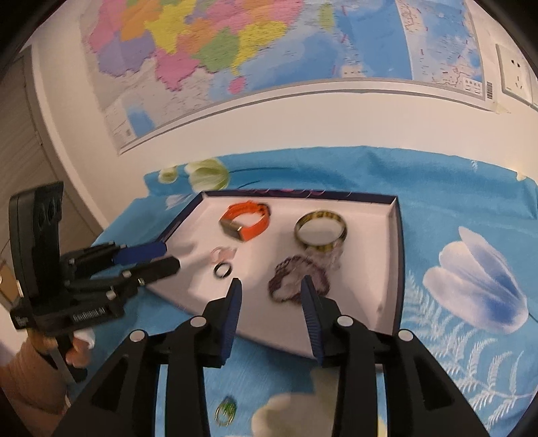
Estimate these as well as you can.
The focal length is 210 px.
Which way does the orange watch need to move relative to the camera to reach the blue flowered cloth near <286, 392>, farther or closer?
a. closer
b. farther
=> a. closer
Does the orange watch measure more than 31 mm in width?
a. Yes
b. No
=> a. Yes
Using the blue flowered cloth near <286, 392> as the anchor, which vertical direction in the image is the orange watch? Choose up or down.
a. up
b. down
=> a. up
